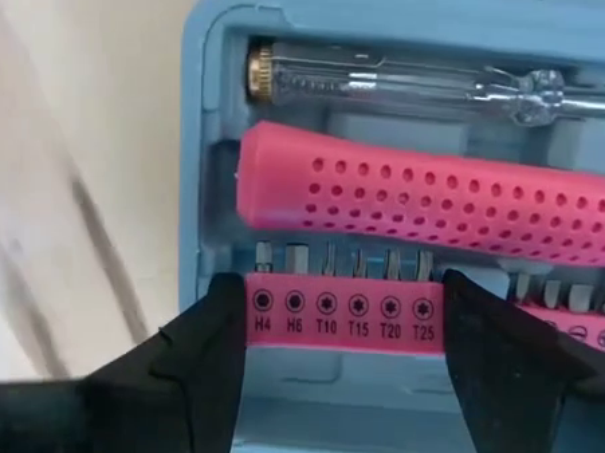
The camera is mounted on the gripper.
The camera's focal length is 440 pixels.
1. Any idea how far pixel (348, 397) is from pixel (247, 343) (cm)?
4.6
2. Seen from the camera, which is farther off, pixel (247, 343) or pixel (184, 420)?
pixel (247, 343)
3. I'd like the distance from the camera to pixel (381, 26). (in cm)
8.9
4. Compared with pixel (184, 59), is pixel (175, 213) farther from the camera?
yes
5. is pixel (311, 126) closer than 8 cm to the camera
no
